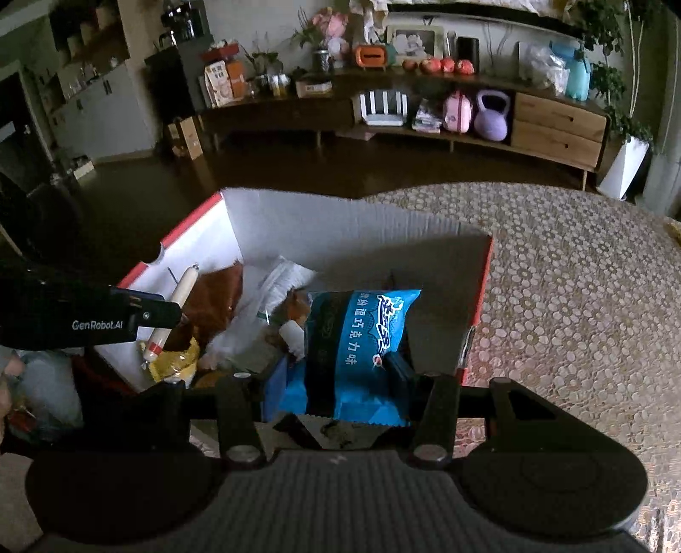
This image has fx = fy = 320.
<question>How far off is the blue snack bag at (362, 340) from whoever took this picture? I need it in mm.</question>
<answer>132 millimeters</answer>
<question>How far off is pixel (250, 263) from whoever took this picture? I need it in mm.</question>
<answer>390 millimeters</answer>
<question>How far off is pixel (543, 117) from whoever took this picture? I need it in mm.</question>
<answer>1123 millimeters</answer>
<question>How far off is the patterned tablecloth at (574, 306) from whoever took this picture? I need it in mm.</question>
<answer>289 millimeters</answer>
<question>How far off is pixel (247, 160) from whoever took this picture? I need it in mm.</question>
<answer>1901 millimeters</answer>
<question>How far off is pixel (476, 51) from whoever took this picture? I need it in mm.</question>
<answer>1235 millimeters</answer>
